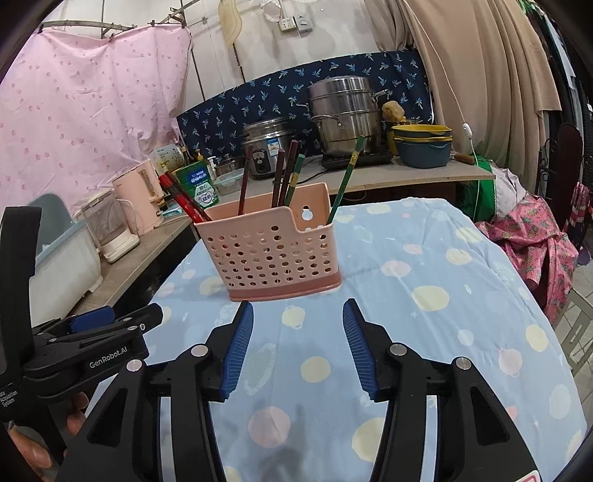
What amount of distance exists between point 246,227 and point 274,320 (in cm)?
13.2

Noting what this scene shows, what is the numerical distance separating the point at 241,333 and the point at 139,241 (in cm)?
71.8

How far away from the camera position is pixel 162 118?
3.163 ft

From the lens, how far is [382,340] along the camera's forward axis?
79 mm

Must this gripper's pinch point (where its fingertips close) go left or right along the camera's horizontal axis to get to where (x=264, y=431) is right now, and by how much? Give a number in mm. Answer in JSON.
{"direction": "left", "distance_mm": 35}

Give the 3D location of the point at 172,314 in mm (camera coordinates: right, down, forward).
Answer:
(-226, 116, 357)

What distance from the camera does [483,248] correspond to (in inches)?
12.44

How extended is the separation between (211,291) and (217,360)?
0.345 meters

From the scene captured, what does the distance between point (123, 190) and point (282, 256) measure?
0.692 metres

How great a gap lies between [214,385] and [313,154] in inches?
50.07

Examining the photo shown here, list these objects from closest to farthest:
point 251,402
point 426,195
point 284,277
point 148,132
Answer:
point 251,402 < point 284,277 < point 426,195 < point 148,132

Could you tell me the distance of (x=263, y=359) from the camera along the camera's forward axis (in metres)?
0.256

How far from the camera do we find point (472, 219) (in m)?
0.732

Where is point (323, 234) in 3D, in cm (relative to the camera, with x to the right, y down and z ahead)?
(3.3, -1.9, 29.6)

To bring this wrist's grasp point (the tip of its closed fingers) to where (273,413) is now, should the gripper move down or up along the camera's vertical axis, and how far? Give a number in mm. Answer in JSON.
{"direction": "down", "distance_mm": 133}

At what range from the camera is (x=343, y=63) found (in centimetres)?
86.0

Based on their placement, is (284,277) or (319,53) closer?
(284,277)

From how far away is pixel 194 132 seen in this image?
115.8cm

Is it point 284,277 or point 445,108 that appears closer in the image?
point 284,277

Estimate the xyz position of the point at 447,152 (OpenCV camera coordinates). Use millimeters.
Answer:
(528, -342, 632)

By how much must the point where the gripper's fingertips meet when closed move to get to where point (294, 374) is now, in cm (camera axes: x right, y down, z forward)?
(-0.5, 10.4, 10.2)

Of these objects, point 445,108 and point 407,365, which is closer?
point 407,365

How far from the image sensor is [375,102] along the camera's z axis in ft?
2.343

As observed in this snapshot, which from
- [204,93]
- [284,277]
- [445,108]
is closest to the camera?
[284,277]

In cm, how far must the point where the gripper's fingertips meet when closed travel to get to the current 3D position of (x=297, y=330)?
17.0

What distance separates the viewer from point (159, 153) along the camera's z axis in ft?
3.331

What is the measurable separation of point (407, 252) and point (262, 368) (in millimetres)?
295
